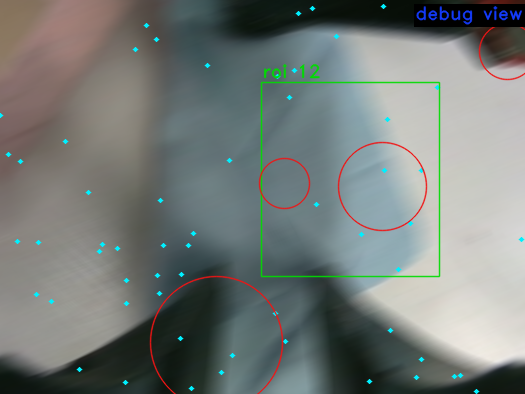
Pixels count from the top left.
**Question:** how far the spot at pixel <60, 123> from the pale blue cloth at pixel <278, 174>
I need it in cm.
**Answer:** 7.0 centimeters

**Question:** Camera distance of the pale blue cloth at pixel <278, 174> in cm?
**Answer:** 15.1 centimeters

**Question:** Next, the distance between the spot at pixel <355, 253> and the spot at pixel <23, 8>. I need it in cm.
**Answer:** 12.8 centimeters

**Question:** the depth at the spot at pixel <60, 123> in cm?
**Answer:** 14.0 centimeters

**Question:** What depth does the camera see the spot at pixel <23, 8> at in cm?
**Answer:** 13.1 centimeters

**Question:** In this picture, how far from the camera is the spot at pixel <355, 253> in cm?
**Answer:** 15.8 centimeters

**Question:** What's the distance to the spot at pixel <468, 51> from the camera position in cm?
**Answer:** 16.5 centimeters

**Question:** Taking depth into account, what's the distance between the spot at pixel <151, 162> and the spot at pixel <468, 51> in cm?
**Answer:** 12.1 centimeters

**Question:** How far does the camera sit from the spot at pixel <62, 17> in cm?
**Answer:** 9.1 centimeters

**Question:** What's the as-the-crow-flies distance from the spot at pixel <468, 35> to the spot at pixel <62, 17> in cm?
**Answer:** 7.6 centimeters

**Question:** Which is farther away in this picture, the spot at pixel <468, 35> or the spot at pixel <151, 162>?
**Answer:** the spot at pixel <151, 162>

